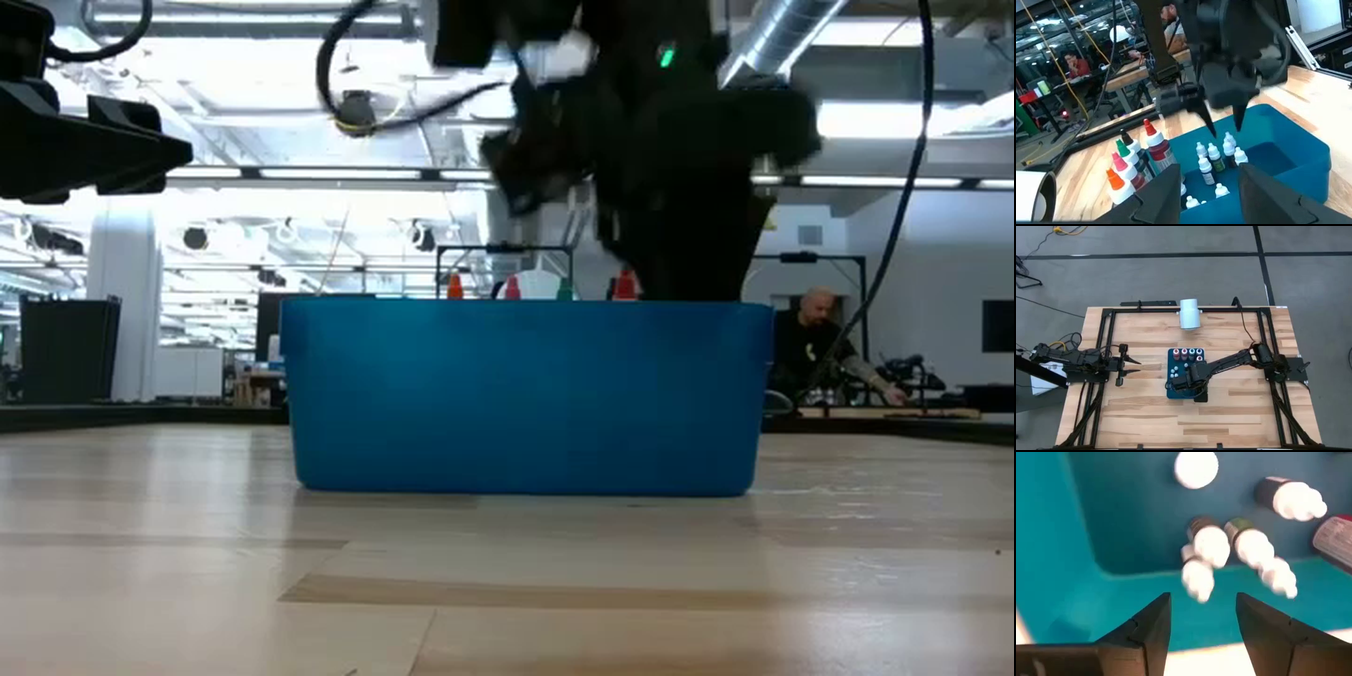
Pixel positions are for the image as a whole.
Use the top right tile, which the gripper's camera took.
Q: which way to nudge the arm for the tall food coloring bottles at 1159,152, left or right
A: left
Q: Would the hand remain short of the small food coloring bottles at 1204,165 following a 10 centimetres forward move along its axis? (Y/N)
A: Y
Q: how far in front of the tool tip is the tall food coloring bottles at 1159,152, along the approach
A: approx. 0.254 metres
